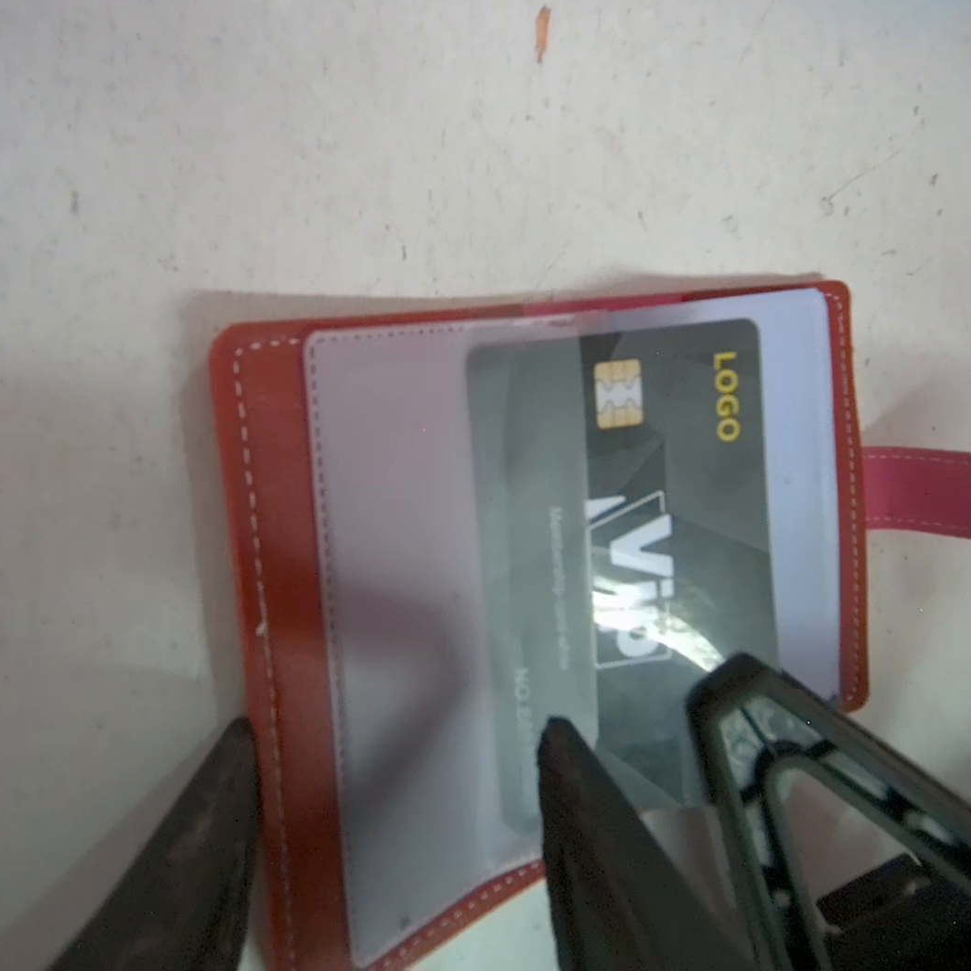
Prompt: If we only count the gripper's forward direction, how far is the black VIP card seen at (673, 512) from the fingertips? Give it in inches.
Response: 1.5 inches

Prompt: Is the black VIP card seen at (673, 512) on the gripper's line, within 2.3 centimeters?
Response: nope

